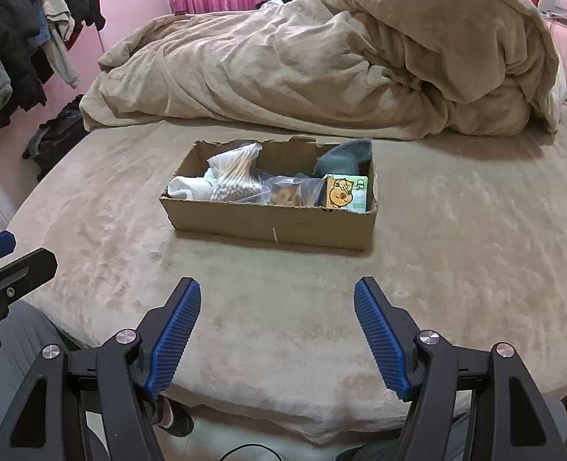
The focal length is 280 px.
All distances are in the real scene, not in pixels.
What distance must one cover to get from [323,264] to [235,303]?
109 millimetres

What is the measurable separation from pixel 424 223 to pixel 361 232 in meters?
0.112

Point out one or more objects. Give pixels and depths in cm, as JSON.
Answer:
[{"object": "bed", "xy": [463, 253], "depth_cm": 30.6}, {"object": "cardboard box", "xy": [273, 223], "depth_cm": 31.6}]

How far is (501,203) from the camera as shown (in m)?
0.351

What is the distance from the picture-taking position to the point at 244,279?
0.320 metres

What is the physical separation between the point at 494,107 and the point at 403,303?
0.482 meters

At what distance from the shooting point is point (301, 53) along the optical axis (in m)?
0.433

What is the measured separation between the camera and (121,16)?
5.122ft

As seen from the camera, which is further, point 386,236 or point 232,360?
point 386,236

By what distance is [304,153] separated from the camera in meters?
0.376

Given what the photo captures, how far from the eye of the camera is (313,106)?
0.478 m

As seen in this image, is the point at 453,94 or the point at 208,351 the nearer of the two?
the point at 208,351

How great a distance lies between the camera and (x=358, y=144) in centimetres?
34.4

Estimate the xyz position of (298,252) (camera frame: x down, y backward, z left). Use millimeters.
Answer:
(26, -337, -17)

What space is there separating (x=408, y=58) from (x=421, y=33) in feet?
0.230

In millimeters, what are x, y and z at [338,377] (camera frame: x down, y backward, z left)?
(148, -250, -55)

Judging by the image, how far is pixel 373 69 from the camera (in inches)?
17.01

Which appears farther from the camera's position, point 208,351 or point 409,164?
point 409,164
